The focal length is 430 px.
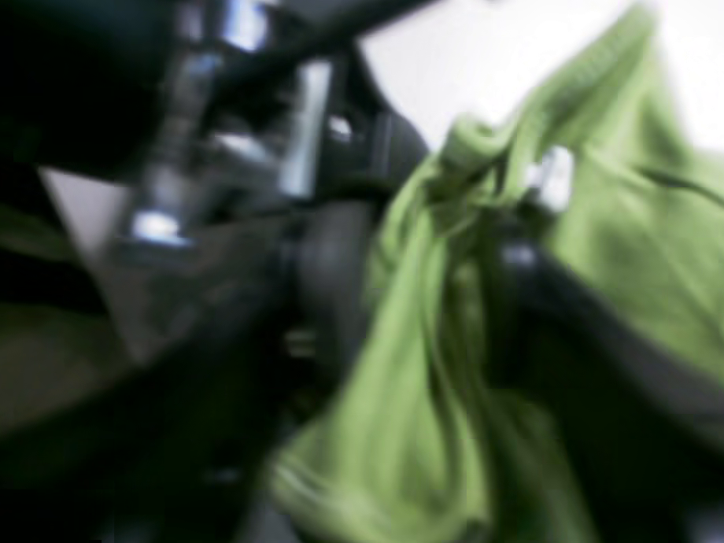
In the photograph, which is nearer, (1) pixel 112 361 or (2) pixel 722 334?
(2) pixel 722 334

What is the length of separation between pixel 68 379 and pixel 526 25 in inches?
48.71

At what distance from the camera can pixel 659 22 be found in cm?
17.0

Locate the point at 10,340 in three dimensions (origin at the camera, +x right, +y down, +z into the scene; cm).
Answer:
(-83.8, 16.6, 114.9)

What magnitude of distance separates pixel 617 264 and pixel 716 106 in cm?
9.3

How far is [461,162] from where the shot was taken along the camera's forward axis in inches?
4.62

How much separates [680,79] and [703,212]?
0.071 meters

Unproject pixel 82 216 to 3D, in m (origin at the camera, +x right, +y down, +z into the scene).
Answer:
(-0.134, -0.027, 0.228)

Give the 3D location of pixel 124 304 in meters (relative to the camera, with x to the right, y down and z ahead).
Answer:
(-0.106, 0.015, 0.211)

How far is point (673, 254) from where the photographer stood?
0.433ft

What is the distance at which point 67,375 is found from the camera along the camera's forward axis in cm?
110.1

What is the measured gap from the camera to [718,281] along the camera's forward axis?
129 millimetres

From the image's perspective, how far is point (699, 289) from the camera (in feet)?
0.424

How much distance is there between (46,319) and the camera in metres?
1.131

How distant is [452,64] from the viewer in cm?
19.2

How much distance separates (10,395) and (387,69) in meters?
1.310

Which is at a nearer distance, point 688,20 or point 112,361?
point 688,20

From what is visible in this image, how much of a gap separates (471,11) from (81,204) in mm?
209

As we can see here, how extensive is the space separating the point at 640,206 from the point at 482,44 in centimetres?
10.6

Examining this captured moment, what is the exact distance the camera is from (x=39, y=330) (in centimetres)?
113.2

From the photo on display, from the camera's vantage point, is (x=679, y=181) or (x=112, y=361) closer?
(x=679, y=181)
